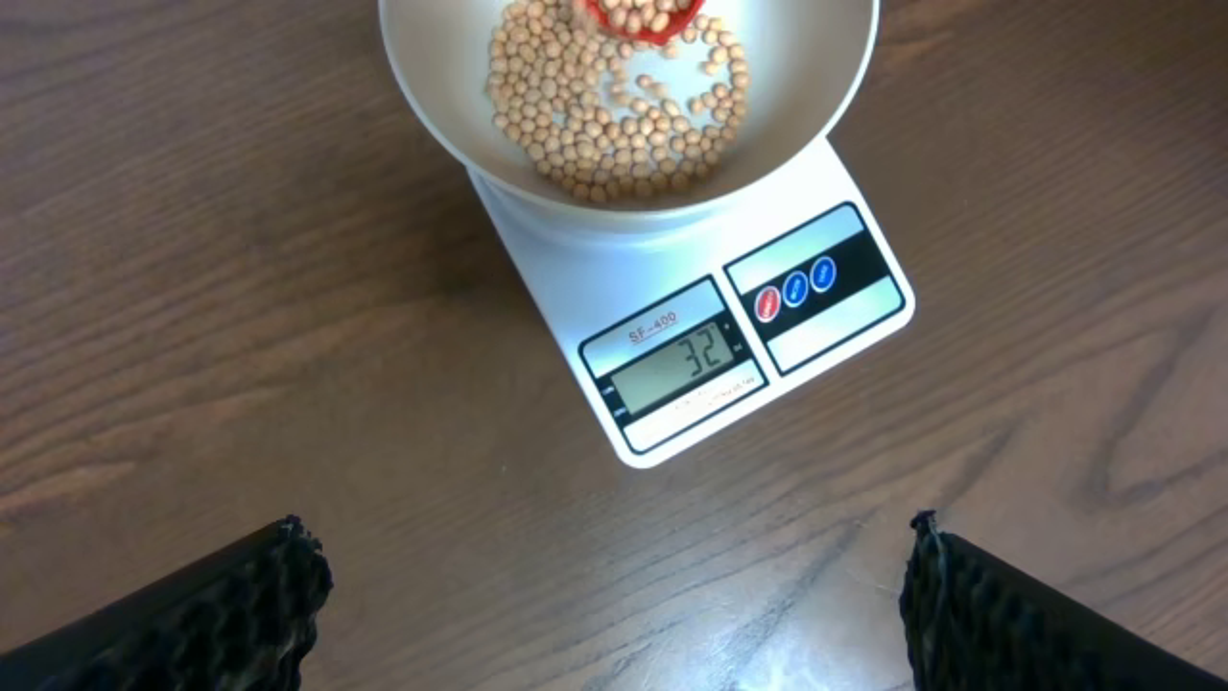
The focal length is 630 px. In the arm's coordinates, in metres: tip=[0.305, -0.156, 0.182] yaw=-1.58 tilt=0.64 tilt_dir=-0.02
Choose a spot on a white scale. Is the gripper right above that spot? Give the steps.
White scale: pixel (705, 315)
Where the gripper would land: (612, 498)
Gap right in the image ≈ 0.040 m
Gap up in the image ≈ 0.079 m
Image right, in the arm's axes = (cos(yaw), sin(yaw)) = (cos(-1.58), sin(-1.58)) = (-0.009, -1.000)
Image up, in the arm's axes = (-sin(yaw), cos(yaw)) = (1.000, -0.009)
Move = gap right × image right + gap up × image up = 0.040 × (-0.009, -1.000) + 0.079 × (1.000, -0.009) = (0.079, -0.041) m
New position = tip + move = (0.305, -0.156) + (0.079, -0.041) = (0.384, -0.197) m
Length of the move = √(0.079² + (-0.041)²) = 0.089 m
Lined up (within 0.02 m)? 0.089 ≥ 0.02, so no
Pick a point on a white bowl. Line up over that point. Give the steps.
White bowl: pixel (808, 37)
Where the gripper would land: (612, 498)
Gap right in the image ≈ 0.074 m
Gap up in the image ≈ 0.178 m
Image right, in the arm's axes = (cos(yaw), sin(yaw)) = (cos(-1.58), sin(-1.58)) = (-0.009, -1.000)
Image up, in the arm's axes = (-sin(yaw), cos(yaw)) = (1.000, -0.009)
Move = gap right × image right + gap up × image up = 0.074 × (-0.009, -1.000) + 0.178 × (1.000, -0.009) = (0.177, -0.076) m
New position = tip + move = (0.305, -0.156) + (0.177, -0.076) = (0.482, -0.232) m
Length of the move = √(0.177² + (-0.076)²) = 0.193 m
Lined up to begin with (within 0.02 m)? 0.193 ≥ 0.02, so no
